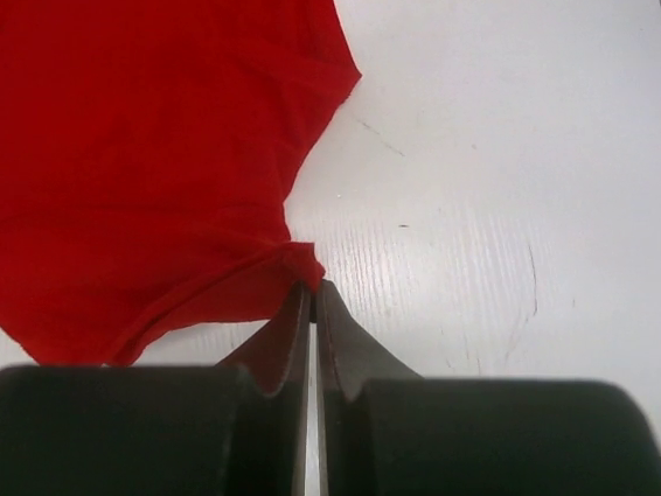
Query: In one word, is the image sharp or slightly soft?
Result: Soft
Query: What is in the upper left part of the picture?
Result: It is a piece of red fabric.
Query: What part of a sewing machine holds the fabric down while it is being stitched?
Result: The presser foot
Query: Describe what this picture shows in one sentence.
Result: A dark two-fingered gripper is at the edge of a red cloth lying on a scuffed white surface.
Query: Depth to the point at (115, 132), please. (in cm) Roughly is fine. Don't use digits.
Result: Twenty-nine centimetres.
